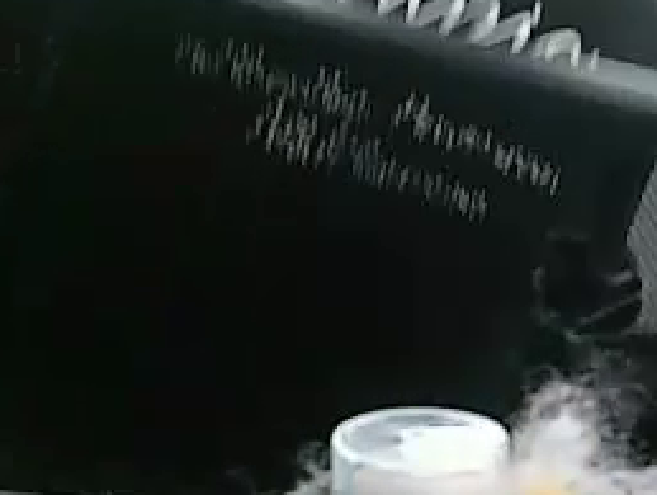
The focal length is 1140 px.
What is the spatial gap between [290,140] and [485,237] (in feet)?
0.342

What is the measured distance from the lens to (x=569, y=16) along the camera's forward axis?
77.6 cm

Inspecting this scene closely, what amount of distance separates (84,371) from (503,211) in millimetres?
246

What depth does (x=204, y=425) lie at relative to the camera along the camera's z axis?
0.637 meters

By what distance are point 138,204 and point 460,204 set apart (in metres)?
0.152

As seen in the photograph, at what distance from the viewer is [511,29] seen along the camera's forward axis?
76.7cm

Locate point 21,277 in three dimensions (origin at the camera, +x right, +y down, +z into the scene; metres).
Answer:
(-0.152, 0.015, 0.595)

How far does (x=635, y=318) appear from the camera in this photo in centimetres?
57.5

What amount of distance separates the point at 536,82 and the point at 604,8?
39.8 centimetres

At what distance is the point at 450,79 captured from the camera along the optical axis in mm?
431

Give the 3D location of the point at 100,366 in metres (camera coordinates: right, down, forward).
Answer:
(-0.120, 0.063, 0.622)

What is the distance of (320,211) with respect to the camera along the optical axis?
1.769 feet

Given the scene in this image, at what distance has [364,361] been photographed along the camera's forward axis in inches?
23.72

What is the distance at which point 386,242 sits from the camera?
54.6 centimetres

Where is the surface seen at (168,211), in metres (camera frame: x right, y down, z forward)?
(-0.075, -0.017, 0.553)

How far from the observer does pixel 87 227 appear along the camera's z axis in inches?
22.34

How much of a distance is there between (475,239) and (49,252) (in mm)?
210
